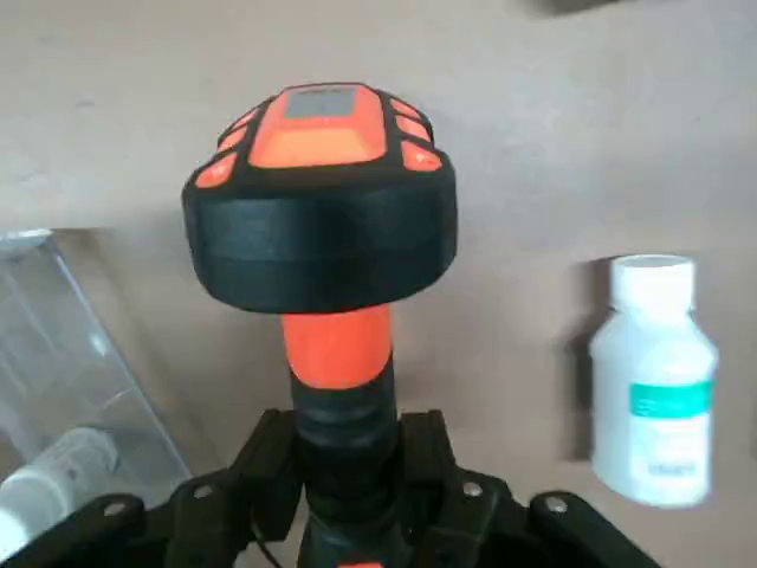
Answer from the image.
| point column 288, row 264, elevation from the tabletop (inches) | 5.0 |
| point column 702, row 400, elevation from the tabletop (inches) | 1.6 |
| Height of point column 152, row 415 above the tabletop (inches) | 0.0 |
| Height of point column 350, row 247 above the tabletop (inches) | 5.0 |
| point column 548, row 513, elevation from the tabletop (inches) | 4.9 |
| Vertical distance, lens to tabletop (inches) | 8.1 |
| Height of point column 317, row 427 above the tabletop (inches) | 4.1 |
